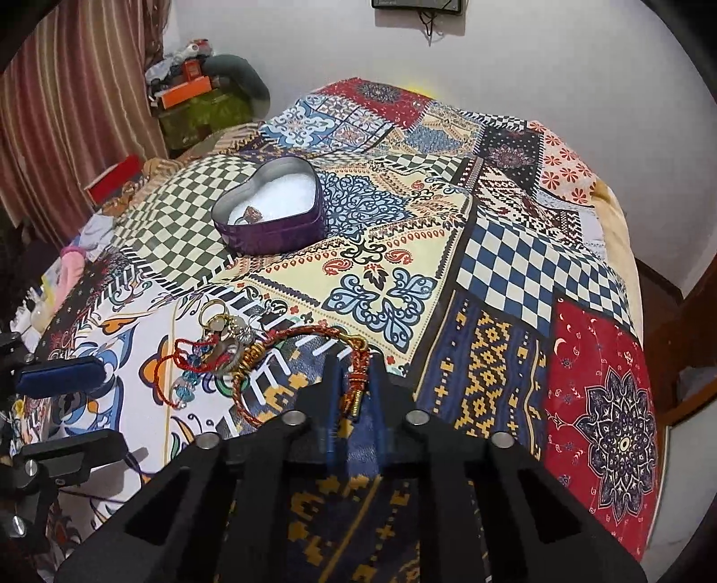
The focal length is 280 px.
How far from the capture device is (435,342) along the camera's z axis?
143 millimetres

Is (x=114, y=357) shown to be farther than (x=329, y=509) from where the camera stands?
Yes

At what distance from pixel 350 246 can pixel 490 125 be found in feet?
1.937

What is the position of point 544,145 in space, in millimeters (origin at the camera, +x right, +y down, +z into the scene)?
(432, -334, 431)

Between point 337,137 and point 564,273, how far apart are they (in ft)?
1.419

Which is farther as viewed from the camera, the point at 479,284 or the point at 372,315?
the point at 479,284

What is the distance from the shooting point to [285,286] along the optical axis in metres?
0.155

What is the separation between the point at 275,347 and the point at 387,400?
6.7 centimetres

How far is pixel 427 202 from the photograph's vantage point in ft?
0.762

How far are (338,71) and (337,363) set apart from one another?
1.552 m

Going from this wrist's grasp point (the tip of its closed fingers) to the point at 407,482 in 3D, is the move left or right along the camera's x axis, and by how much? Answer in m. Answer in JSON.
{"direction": "right", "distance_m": 0.022}

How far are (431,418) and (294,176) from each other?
240 mm

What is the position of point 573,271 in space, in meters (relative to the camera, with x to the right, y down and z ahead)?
(0.198, -0.023, 0.185)

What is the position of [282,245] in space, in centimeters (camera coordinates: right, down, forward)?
(-5.2, -4.0, 21.0)

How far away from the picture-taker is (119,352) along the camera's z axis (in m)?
0.121

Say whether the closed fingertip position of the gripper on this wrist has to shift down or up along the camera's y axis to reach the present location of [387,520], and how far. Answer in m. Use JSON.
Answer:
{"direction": "down", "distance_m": 0.043}

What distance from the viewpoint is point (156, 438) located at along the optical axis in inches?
3.52

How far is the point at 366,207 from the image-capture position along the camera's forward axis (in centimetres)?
24.3

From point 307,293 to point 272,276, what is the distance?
0.084ft

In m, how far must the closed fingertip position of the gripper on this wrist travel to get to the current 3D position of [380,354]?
0.017

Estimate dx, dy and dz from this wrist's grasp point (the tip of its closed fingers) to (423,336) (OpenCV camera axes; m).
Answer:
(0.039, -0.015, 0.015)

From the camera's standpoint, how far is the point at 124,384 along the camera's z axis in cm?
10.8

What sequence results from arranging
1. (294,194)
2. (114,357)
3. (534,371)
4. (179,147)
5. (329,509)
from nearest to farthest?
(329,509) → (114,357) → (534,371) → (294,194) → (179,147)

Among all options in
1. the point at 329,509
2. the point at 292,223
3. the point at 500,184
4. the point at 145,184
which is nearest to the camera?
the point at 329,509

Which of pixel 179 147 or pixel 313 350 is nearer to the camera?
pixel 313 350

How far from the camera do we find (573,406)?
0.128 metres

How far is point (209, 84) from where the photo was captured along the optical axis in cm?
101.6
